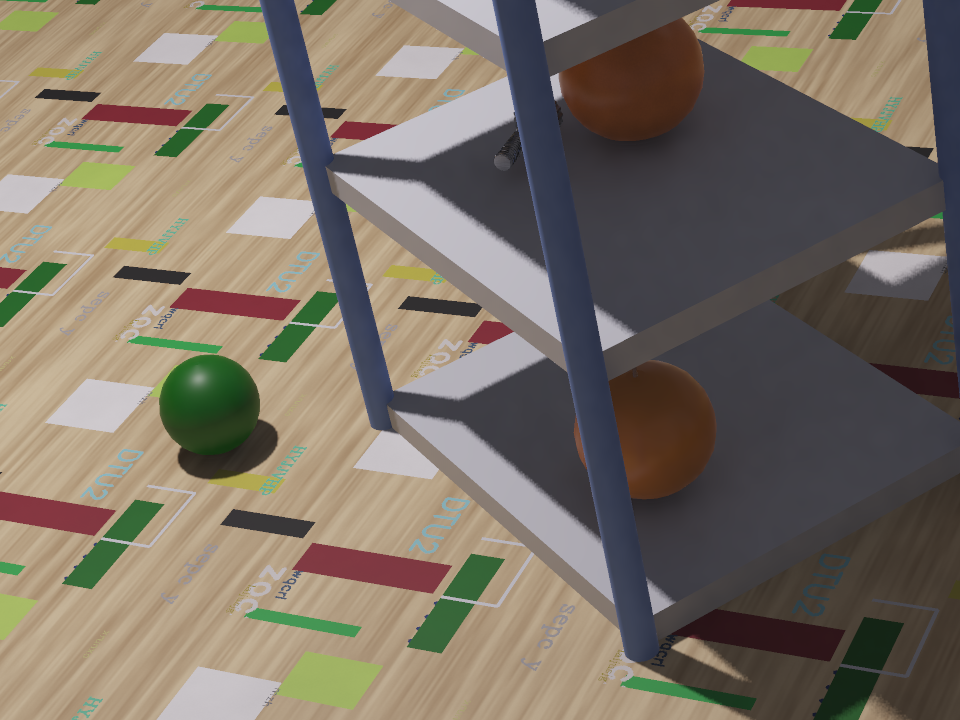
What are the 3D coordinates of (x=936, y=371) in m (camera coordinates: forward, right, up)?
(1.295, 0.247, -0.006)

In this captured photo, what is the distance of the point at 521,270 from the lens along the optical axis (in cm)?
113.2

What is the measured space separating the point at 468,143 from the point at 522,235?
10.5 centimetres

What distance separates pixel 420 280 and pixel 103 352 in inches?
7.88

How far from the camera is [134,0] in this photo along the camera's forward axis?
1910 mm

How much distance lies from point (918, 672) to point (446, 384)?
35.1cm

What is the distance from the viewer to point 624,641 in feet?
3.752

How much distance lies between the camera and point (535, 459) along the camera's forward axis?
126.9 centimetres

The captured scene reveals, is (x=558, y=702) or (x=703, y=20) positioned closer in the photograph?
(x=558, y=702)

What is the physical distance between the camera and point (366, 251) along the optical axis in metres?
1.515

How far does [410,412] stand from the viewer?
1.327 metres

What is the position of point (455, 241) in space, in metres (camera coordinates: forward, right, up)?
(1.165, -0.012, 0.058)

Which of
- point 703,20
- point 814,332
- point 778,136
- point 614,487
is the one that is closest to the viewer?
point 614,487

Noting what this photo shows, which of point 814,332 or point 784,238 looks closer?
point 784,238

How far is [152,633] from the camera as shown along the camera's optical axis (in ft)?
4.050

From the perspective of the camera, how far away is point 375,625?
120.6 centimetres

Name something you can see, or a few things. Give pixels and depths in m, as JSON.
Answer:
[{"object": "ball", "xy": [209, 404], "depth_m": 1.321}]

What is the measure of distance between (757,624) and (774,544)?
0.044 m
